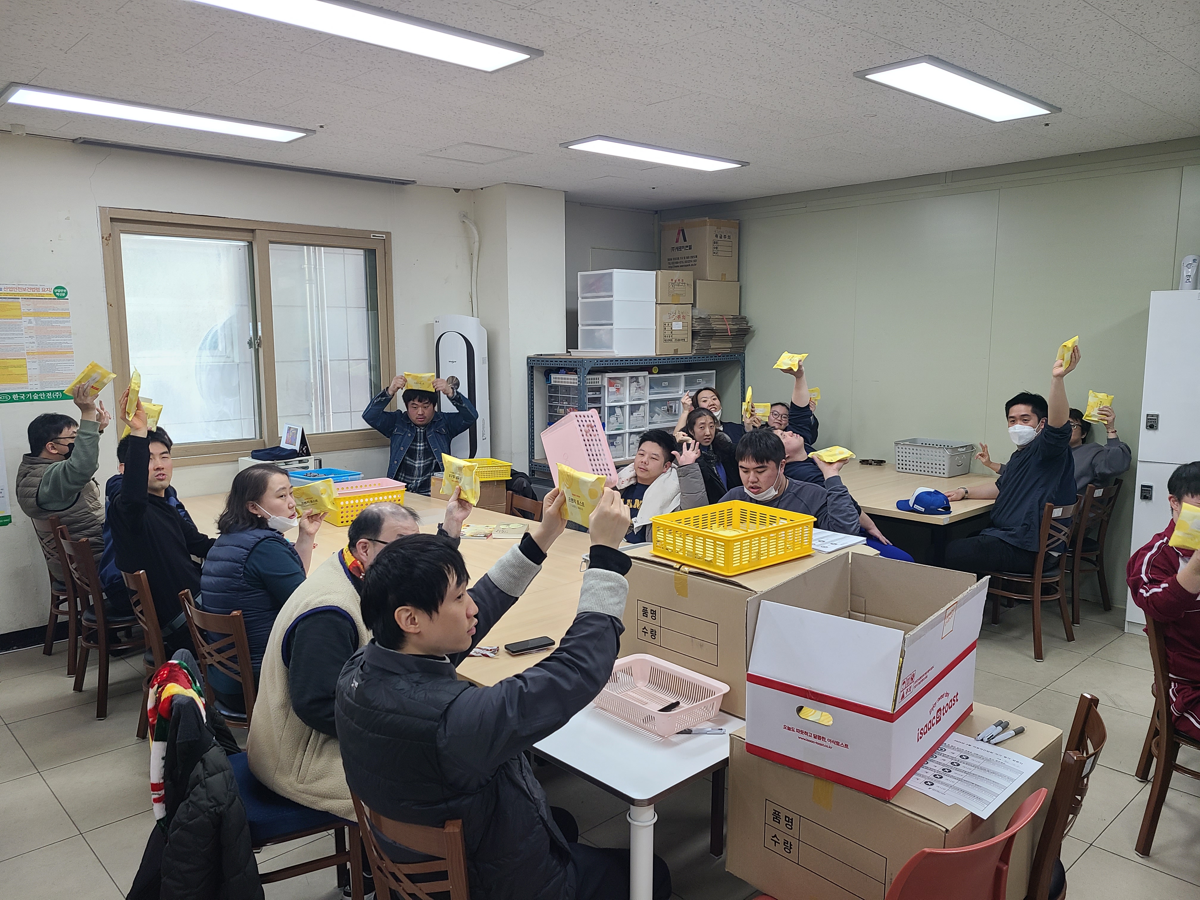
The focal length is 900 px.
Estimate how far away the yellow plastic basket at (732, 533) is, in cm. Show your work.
Opposite edges: (652, 535), (811, 541)
True span ≈ 45.2 cm
Apparent span = √((811 - 652)² + (541 - 535)²) = 159 px
Distance = focal length × true span / apparent span = 900 × 45.2 / 159 = 255.8 cm
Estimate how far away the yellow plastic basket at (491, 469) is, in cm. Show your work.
Opposite edges: (467, 458), (509, 477)
True span ≈ 30.4 cm
Apparent span = √((509 - 467)² + (477 - 458)²) = 46 px
Distance = focal length × true span / apparent span = 900 × 30.4 / 46 = 594.8 cm
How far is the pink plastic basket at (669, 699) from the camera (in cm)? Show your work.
Opposite edges: (610, 676), (715, 716)
True span ≈ 28.4 cm
Apparent span = √((715 - 610)² + (716 - 676)²) = 112 px
Distance = focal length × true span / apparent span = 900 × 28.4 / 112 = 228.2 cm
